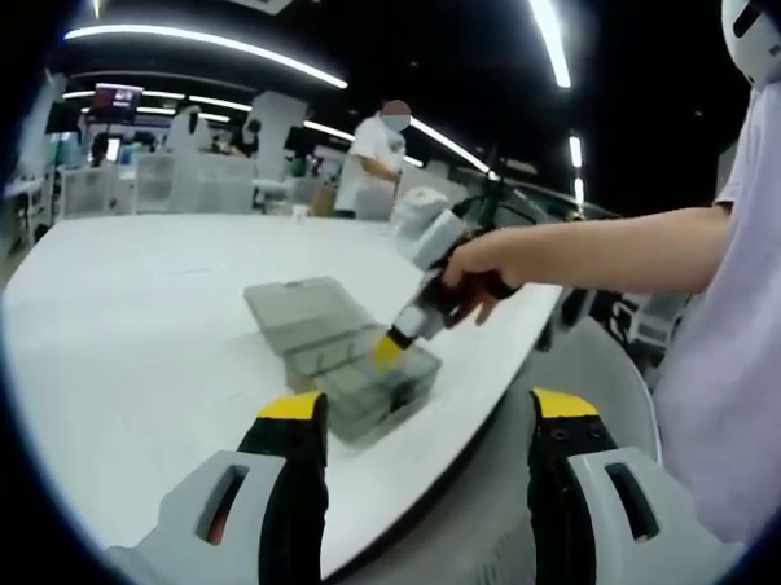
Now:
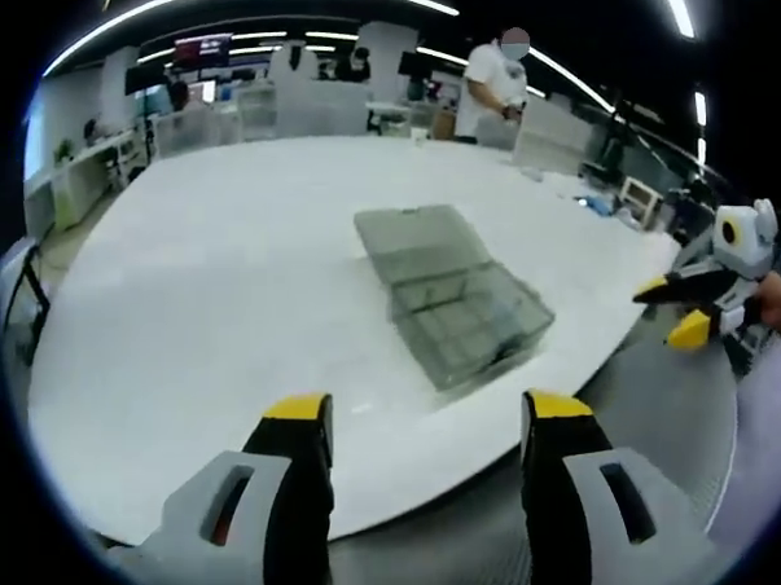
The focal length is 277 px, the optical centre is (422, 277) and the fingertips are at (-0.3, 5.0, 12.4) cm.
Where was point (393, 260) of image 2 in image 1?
[283, 331]
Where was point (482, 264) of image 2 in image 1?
[365, 326]
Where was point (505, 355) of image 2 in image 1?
[402, 402]
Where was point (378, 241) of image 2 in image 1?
[268, 314]
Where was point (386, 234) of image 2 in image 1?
[274, 307]
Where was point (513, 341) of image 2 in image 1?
[405, 387]
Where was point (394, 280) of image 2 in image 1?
[286, 348]
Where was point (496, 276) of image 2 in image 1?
[380, 335]
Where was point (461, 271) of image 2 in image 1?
[347, 333]
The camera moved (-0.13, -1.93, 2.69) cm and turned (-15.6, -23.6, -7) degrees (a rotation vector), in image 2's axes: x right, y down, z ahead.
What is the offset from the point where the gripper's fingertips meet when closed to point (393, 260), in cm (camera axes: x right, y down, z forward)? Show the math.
In image 1: (283, 331)
Lens distortion: too large to triangulate
Estimated depth ≈ 32.9 cm
Right of the camera = (x - centre x) · depth / focal length = (393 - 422) · 32.9 / 277 = -3.4 cm
Down from the camera = (y - centre y) · depth / focal length = (260 - 277) · 32.9 / 277 = -2.0 cm
Offset = (right, down, depth) - fingertips = (-3.4, -2.0, 32.9) - (-0.3, 5.0, 12.4) = (-3.1, -7.0, 20.5) cm
Would closing now pinch that exact spot? no
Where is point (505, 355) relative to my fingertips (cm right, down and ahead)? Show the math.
In image 1: (402, 402)
Lens distortion: too large to triangulate
Estimated depth ≈ 27.7 cm
Right of the camera ≈ 8.9 cm
Down from the camera ≈ 8.3 cm
Offset = (right, down, depth) - fingertips = (8.9, 8.3, 27.7) - (-0.3, 5.0, 12.4) = (9.2, 3.3, 15.3) cm
Would closing now pinch that exact spot? no
